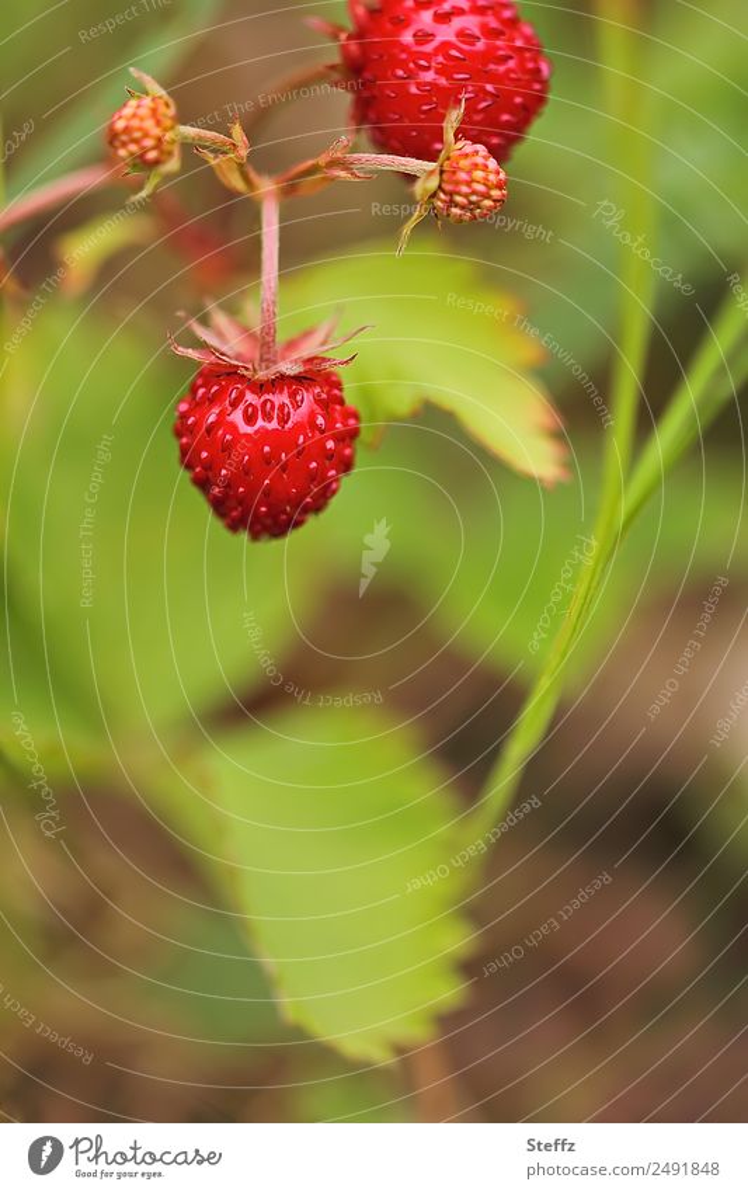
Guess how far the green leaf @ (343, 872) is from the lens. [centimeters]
15.6 centimeters
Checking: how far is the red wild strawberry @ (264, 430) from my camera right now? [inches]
4.5 inches
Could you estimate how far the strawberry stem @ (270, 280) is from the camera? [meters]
0.111 meters
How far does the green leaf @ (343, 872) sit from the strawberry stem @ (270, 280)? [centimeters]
6.2 centimeters
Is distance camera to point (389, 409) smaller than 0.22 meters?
Yes
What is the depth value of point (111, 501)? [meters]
0.169 meters
